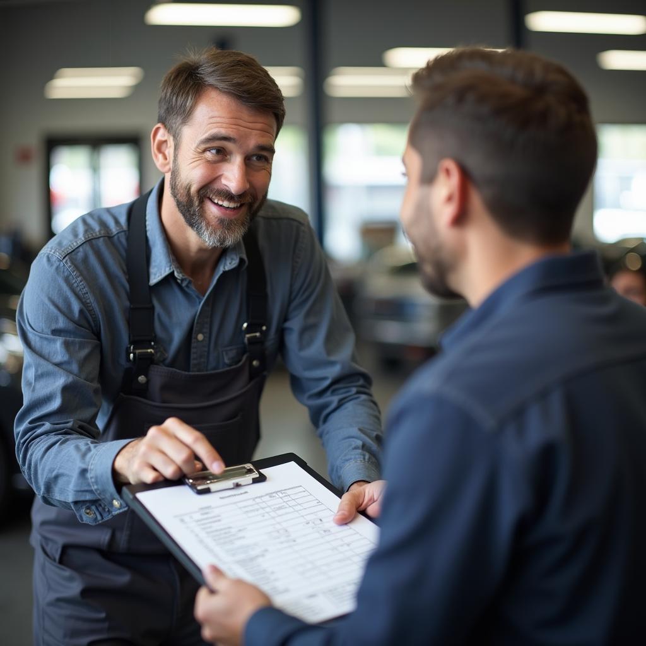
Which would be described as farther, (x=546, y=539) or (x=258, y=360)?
(x=258, y=360)

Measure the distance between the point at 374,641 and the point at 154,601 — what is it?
3.35 ft

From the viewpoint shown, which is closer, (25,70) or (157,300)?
(157,300)

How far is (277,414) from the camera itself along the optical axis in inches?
232

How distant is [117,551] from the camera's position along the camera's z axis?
1653mm

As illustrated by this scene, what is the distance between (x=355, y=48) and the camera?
1059cm

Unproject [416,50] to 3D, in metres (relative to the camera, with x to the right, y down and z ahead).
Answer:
(1.38, -4.02, 10.73)

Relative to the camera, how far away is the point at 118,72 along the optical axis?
12305 mm

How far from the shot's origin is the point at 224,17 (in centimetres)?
1003

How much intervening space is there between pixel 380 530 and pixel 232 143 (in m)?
1.11

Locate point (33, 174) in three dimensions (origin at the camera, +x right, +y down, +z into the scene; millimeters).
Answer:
(-5172, -2651, 12961)

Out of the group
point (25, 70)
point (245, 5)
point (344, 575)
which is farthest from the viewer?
point (25, 70)

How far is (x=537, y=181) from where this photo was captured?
0.89 m

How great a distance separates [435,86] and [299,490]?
73cm

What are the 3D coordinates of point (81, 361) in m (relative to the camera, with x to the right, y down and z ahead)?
(-0.51, 0.08, 1.54)

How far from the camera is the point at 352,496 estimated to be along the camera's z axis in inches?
50.7

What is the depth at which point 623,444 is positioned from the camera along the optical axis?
788 millimetres

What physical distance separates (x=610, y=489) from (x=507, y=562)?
0.13m

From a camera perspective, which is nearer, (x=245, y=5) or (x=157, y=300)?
(x=157, y=300)

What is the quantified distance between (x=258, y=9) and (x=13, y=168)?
5.76 m

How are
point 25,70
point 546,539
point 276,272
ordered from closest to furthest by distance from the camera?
point 546,539, point 276,272, point 25,70

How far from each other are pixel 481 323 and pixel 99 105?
13.2 m

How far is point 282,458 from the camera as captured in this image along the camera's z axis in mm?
1414
